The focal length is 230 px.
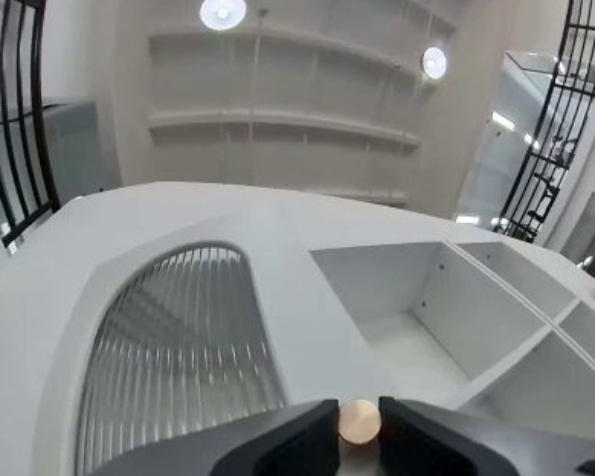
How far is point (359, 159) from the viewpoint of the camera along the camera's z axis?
467.6 centimetres

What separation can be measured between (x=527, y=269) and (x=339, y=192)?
4590 millimetres

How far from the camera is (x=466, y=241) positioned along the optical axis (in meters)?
0.51

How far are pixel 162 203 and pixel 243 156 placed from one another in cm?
304.0

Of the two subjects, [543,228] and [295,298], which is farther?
[543,228]

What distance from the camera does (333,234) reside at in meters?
1.03

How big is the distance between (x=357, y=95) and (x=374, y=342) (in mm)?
4696

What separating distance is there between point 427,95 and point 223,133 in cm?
410.5

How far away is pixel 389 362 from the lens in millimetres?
440

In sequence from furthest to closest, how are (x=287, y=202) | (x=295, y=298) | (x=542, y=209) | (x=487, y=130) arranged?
(x=487, y=130)
(x=542, y=209)
(x=287, y=202)
(x=295, y=298)

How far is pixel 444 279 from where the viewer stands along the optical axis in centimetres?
48.3

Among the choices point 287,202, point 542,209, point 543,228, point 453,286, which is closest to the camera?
point 453,286

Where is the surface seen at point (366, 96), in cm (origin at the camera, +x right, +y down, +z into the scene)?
(117.0, -273.0, 409.1)

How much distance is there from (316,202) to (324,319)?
1.37 meters

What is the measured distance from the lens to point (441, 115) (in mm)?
4292

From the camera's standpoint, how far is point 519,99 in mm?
3718

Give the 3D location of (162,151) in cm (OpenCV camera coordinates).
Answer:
(-222.3, -145.2, 373.8)

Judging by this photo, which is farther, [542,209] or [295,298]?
[542,209]

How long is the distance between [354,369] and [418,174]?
5.96 metres

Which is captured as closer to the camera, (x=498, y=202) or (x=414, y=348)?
(x=414, y=348)

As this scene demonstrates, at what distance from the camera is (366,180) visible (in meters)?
4.95

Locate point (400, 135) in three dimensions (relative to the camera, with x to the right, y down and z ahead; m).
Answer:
(2.075, -2.299, 4.588)

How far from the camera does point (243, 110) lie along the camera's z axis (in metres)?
3.79
